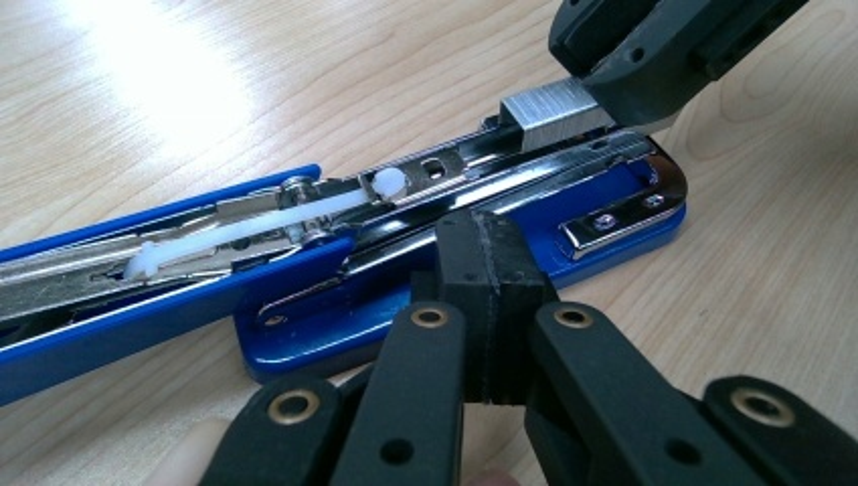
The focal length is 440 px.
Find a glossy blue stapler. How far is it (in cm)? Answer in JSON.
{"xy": [288, 252], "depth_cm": 9.1}
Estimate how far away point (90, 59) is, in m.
0.17
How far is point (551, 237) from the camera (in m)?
0.12
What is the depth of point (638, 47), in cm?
8.9
